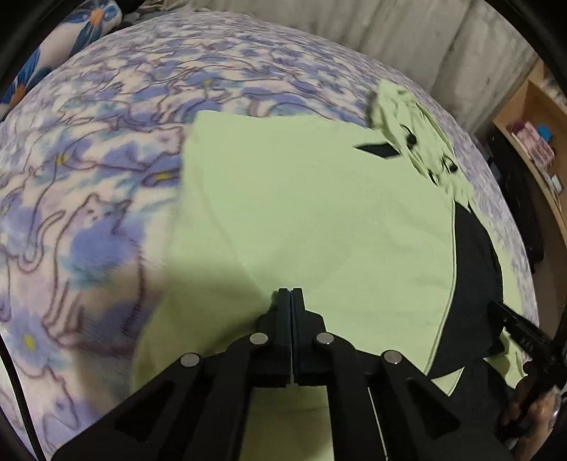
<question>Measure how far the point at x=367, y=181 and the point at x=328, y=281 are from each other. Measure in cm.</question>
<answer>9.8 centimeters.</answer>
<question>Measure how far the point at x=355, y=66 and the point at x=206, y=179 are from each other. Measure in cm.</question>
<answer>57.2 centimeters.</answer>
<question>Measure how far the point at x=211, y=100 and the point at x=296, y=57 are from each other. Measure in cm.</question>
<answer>27.3 centimeters.</answer>
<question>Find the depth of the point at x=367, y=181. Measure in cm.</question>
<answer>17.1 centimeters.</answer>
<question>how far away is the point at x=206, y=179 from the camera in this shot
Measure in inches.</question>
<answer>5.1 inches.</answer>
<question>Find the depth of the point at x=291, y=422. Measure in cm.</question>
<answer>8.5 centimeters.</answer>
